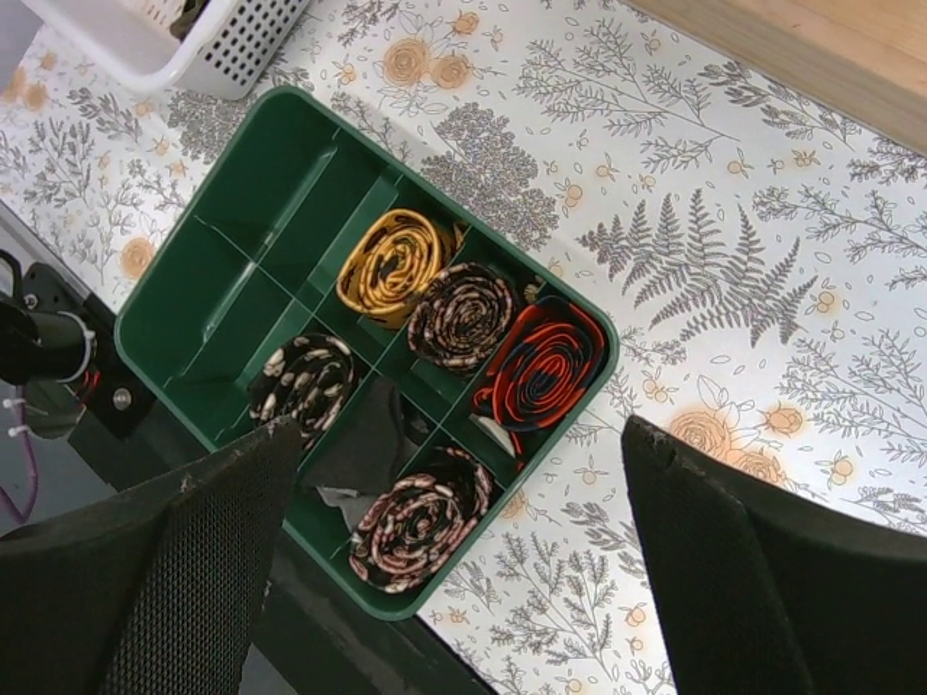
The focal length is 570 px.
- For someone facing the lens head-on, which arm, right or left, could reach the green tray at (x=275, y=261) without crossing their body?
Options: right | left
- right
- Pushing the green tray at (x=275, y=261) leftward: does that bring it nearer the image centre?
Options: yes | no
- no
